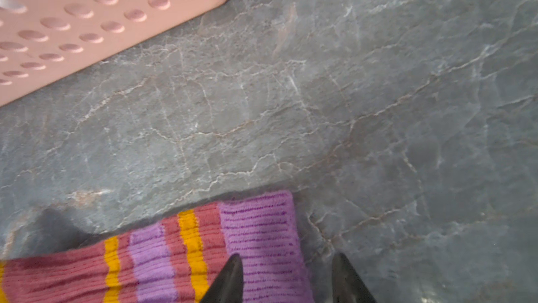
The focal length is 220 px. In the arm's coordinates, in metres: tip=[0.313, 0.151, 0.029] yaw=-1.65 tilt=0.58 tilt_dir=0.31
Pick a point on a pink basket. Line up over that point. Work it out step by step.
Pink basket: at (63, 6)
Spot straight below the gripper: (293, 255)
Offset right in the picture ≈ -0.094 m
Offset up in the picture ≈ 0.105 m
Picture right, in the arm's axes = (cos(yaw), sin(yaw)) = (cos(-1.65), sin(-1.65)) = (-0.079, -0.997)
Picture up, in the arm's axes = (-sin(yaw), cos(yaw)) = (0.997, -0.079)
Move = offset right × picture right + offset up × picture up = -0.094 × (-0.079, -0.997) + 0.105 × (0.997, -0.079) = (0.112, 0.085) m
New position = tip + move = (0.313, 0.151) + (0.112, 0.085) = (0.425, 0.236) m
Length of the move = √(0.112² + 0.085²) = 0.141 m
Lined up before moving (within 0.02 m)? 0.141 ≥ 0.02, so no
